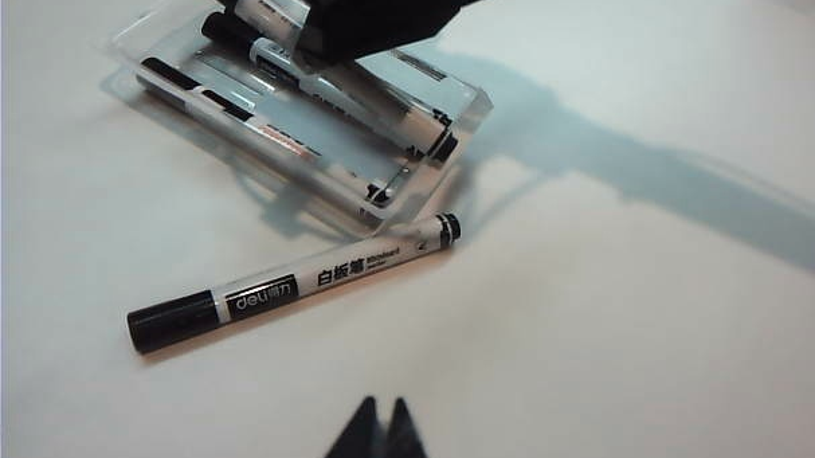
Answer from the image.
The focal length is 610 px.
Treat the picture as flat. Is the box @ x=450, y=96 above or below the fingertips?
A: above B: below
A
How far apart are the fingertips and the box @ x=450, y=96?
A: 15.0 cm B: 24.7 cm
B
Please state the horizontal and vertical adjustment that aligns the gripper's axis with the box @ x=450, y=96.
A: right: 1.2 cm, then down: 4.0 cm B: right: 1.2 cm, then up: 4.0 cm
A
